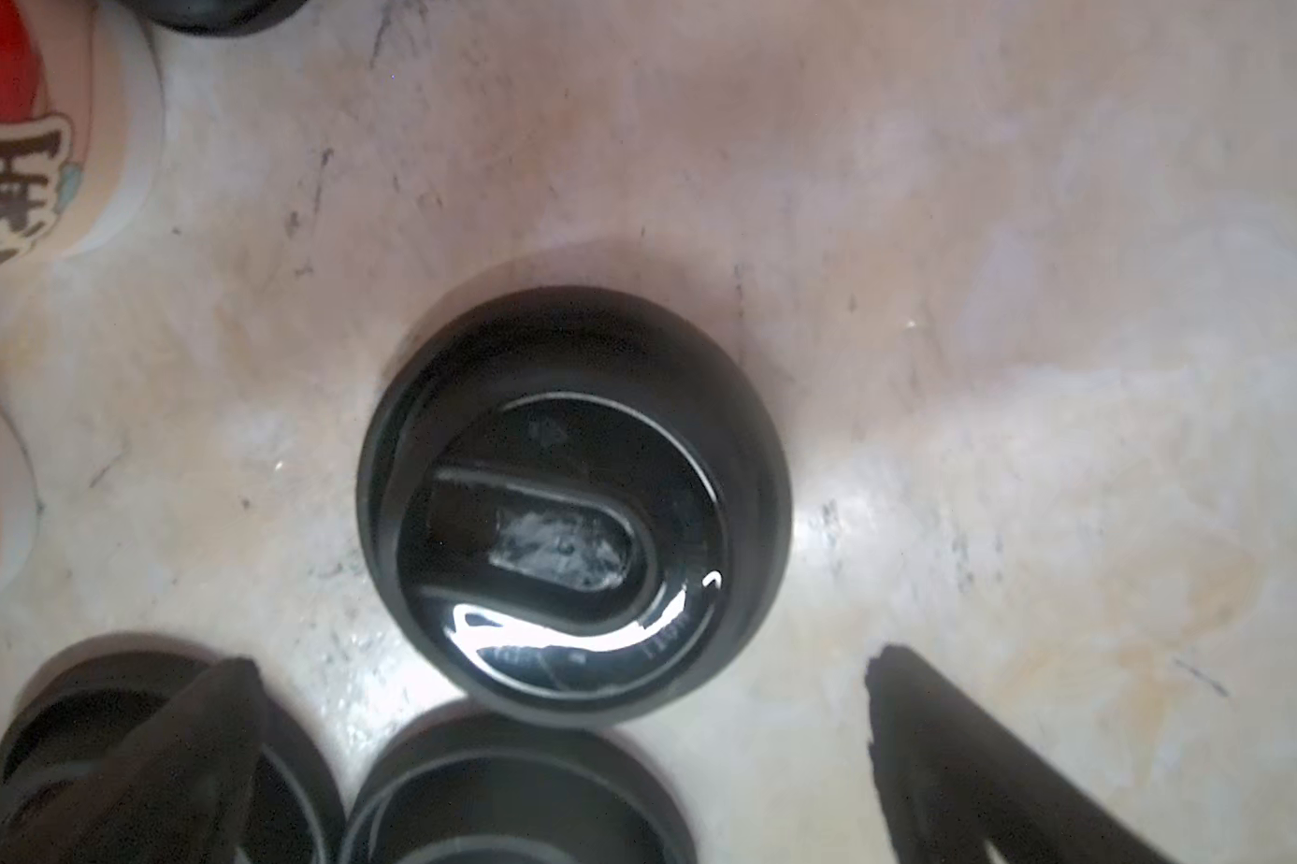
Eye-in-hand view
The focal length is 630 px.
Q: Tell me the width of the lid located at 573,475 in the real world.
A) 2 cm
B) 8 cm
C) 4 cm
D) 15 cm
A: B
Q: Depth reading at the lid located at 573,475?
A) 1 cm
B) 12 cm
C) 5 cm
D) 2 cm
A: B
